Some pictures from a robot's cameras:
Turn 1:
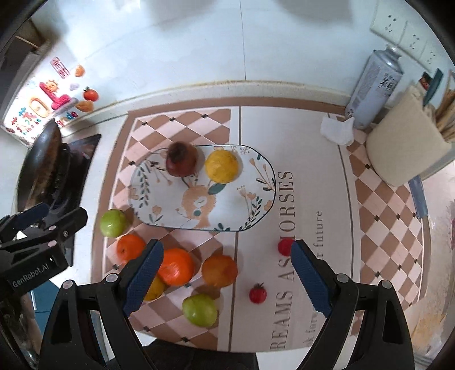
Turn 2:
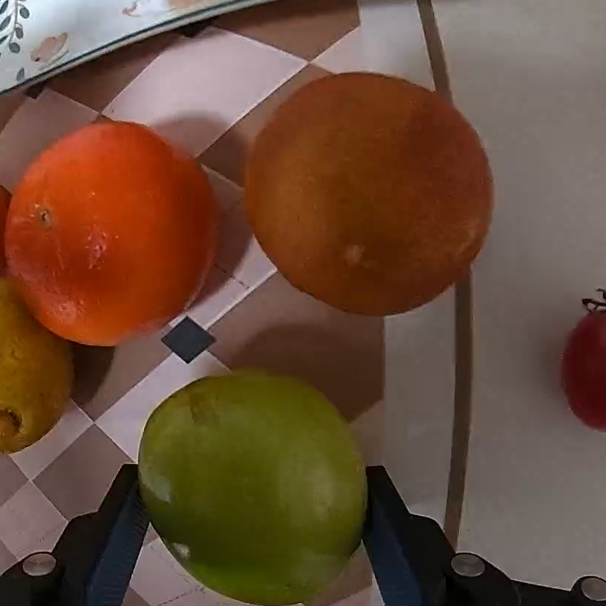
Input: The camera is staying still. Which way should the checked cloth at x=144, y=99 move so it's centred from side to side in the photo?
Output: right
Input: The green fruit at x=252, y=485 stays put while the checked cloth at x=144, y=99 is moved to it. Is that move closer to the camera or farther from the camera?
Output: closer
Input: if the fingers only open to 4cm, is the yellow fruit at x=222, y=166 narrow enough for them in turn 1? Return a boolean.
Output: false
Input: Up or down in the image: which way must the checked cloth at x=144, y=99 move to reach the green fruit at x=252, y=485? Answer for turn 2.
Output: down
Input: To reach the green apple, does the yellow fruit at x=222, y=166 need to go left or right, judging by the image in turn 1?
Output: left
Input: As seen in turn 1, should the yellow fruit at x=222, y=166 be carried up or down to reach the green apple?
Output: down
